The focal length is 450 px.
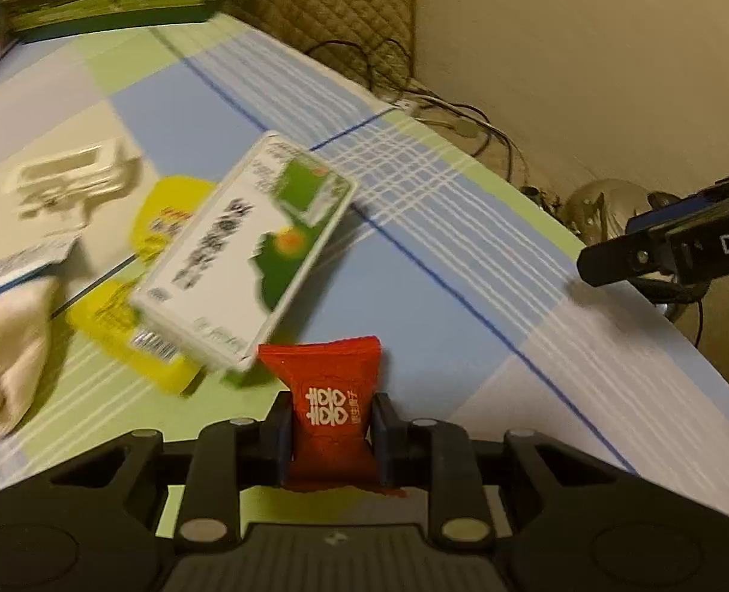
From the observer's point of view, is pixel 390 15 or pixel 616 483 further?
pixel 390 15

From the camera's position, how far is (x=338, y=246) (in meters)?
0.23

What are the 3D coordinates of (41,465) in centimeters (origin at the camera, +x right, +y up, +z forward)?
(-14.9, -8.0, 15.8)

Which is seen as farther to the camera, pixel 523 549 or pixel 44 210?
pixel 44 210

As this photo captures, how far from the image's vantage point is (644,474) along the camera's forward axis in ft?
0.56

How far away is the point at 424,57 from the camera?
2.596ft

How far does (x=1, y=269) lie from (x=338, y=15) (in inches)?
25.56

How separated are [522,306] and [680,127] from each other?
0.53 metres

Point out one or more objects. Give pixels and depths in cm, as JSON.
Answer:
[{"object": "carton", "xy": [251, 249], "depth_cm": 18.1}, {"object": "red packet", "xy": [326, 393], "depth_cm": 13.6}, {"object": "tablecloth", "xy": [467, 226], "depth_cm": 24.3}]

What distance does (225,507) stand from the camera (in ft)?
0.22

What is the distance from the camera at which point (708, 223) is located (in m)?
0.12

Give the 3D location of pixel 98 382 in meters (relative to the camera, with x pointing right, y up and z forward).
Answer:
(-0.125, -0.042, 0.183)

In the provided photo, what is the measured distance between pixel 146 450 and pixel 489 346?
0.16 meters

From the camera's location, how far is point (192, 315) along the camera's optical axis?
6.34 inches

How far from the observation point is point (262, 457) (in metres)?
0.10

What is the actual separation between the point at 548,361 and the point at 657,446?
0.08m

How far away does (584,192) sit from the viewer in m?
0.50

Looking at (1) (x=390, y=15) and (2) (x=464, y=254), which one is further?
(1) (x=390, y=15)
